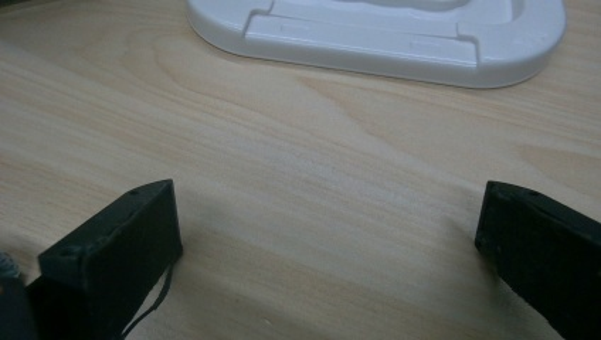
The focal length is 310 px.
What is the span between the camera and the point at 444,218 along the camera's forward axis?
100 mm

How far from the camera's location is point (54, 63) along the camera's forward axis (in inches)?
5.25

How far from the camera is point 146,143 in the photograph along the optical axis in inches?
4.50

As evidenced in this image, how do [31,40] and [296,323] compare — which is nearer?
[296,323]

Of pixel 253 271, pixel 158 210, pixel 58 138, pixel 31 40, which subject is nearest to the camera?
pixel 158 210

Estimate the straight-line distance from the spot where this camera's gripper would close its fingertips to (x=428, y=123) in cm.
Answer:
4.8

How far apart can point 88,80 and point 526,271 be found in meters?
0.165

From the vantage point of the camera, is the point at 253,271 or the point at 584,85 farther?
the point at 584,85

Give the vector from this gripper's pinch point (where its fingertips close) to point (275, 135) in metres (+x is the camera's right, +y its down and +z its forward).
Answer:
(-0.018, -0.019, 0.003)

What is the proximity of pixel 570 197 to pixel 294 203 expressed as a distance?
9.4 cm

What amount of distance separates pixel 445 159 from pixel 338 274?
0.187ft

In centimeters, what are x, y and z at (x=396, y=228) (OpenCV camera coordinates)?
(3.1, 1.9, 9.9)

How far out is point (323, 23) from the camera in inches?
5.07

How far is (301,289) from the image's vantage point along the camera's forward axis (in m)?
0.091

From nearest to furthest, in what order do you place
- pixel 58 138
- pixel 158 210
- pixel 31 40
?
pixel 158 210 → pixel 58 138 → pixel 31 40

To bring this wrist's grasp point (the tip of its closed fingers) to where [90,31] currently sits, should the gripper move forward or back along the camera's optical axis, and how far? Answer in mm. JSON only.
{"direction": "forward", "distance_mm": 30}

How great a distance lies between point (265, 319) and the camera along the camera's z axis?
0.285ft

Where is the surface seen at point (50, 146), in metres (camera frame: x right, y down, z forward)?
(-0.093, -0.009, 0.114)

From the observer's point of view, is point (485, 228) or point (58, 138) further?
point (58, 138)

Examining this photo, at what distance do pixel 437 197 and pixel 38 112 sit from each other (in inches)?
6.07

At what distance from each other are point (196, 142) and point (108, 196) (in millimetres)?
34

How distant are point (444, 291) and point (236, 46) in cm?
12.0

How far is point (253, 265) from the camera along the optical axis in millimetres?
94

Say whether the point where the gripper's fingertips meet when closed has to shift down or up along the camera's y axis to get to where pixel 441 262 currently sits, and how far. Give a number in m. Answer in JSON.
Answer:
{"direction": "down", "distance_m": 0.022}

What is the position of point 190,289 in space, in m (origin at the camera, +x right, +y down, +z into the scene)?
(-0.032, 0.035, 0.091)

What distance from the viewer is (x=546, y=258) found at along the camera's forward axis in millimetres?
65

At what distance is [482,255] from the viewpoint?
0.095 m
